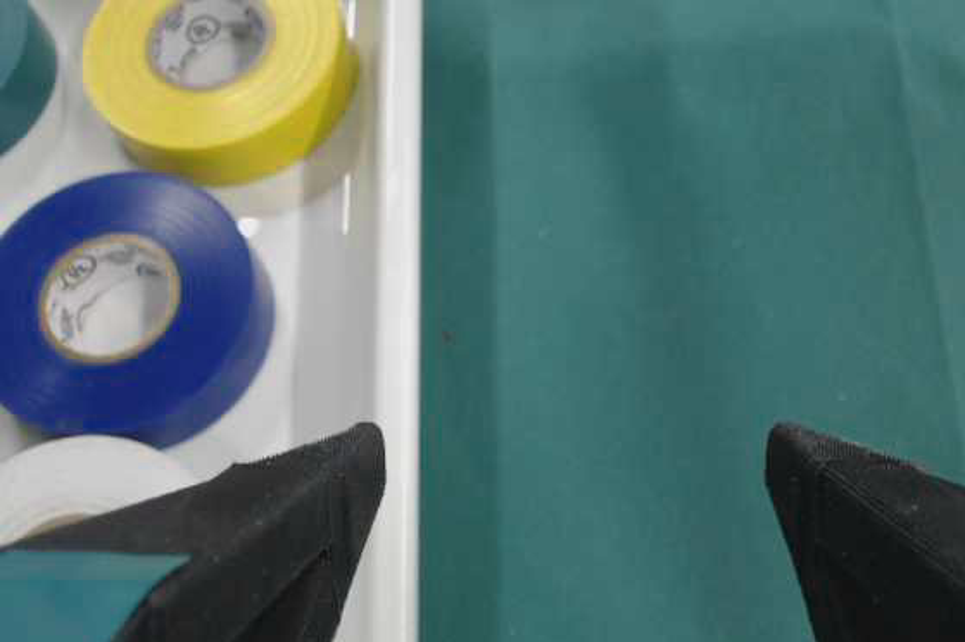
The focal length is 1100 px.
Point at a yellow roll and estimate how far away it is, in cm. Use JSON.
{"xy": [235, 119], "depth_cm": 29.5}
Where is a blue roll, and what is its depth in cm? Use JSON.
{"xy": [159, 392], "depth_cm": 26.9}
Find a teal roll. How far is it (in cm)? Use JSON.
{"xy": [28, 59], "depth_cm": 31.4}
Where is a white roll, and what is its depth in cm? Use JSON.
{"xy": [63, 482], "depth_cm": 26.1}
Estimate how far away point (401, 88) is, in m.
0.271
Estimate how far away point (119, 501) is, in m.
0.259
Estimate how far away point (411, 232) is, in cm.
25.8
